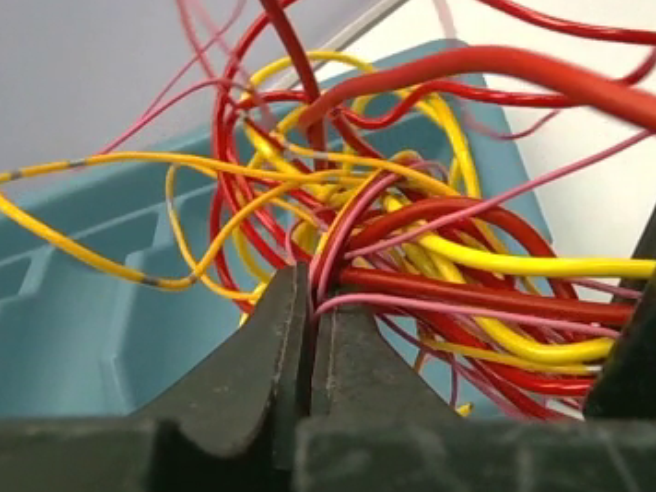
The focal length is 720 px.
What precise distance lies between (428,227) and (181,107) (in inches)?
24.33

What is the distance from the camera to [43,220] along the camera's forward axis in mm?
583

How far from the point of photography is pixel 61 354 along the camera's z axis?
21.20 inches

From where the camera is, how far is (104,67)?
659mm

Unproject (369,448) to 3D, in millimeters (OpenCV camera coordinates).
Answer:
(2, 9, 34)

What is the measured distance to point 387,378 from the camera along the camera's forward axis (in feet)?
0.29

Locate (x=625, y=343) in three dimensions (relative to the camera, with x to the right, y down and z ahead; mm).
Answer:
(46, 15, 110)

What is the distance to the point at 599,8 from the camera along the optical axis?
610 millimetres

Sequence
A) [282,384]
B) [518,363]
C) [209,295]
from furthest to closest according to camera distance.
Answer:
[209,295] > [518,363] > [282,384]

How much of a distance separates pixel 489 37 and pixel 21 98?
42.2cm

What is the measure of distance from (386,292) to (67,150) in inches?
23.75

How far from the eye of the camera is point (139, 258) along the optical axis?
1.622ft

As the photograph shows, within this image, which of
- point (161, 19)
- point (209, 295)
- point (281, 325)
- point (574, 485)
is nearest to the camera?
point (574, 485)

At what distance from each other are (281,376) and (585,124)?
0.48 m

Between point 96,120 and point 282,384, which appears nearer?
point 282,384

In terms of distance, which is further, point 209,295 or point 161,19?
point 161,19

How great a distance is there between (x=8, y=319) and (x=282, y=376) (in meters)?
0.49

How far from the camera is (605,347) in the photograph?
123 mm

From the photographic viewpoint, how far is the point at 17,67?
2.033 feet

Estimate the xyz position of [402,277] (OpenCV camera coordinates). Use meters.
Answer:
(0.014, 0.006, 0.135)

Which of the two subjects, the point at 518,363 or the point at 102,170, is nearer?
the point at 518,363

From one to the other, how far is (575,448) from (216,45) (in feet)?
2.35

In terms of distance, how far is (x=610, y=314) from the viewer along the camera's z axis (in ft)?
0.39
